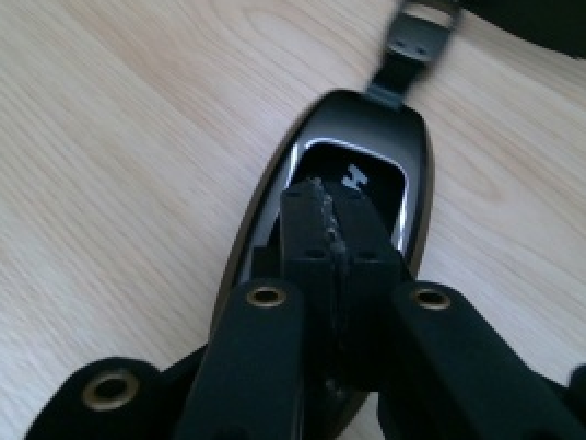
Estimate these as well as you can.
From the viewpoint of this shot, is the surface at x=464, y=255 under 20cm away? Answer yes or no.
Yes
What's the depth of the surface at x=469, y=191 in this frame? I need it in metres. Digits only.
0.133
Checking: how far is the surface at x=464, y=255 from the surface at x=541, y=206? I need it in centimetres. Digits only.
2.8
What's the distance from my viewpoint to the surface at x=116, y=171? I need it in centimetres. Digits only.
13.1
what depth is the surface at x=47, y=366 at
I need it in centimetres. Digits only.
10.6
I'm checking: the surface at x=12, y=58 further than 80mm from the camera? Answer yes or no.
Yes
